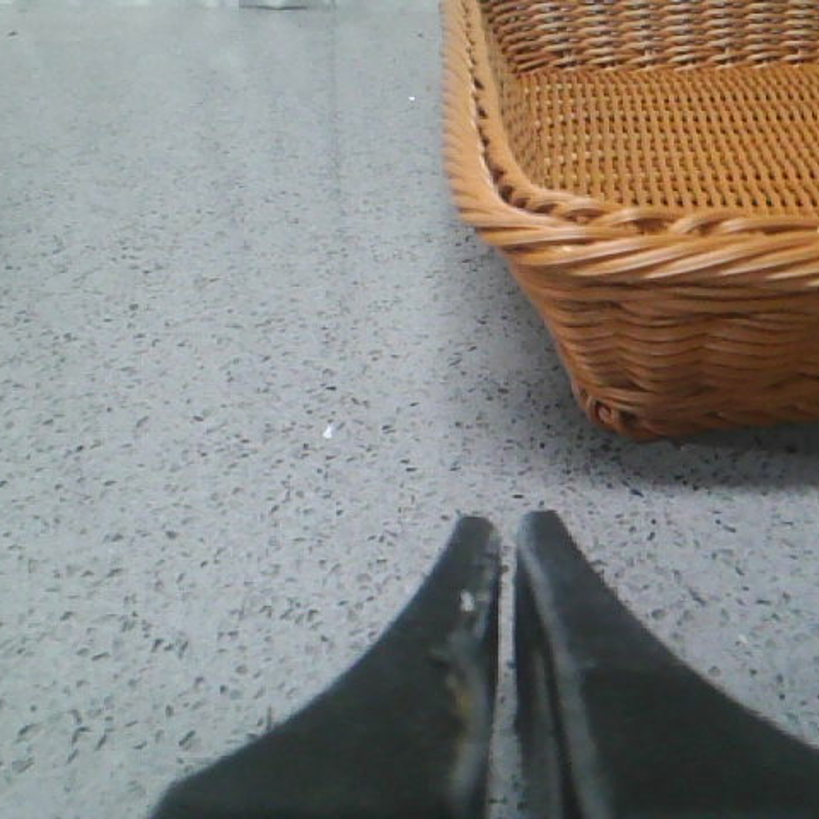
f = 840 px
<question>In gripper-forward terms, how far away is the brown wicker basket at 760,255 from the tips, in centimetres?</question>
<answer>5 cm</answer>
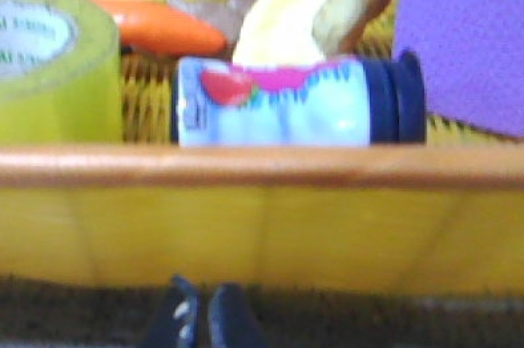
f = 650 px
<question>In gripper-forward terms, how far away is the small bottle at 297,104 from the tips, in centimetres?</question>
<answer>10 cm</answer>
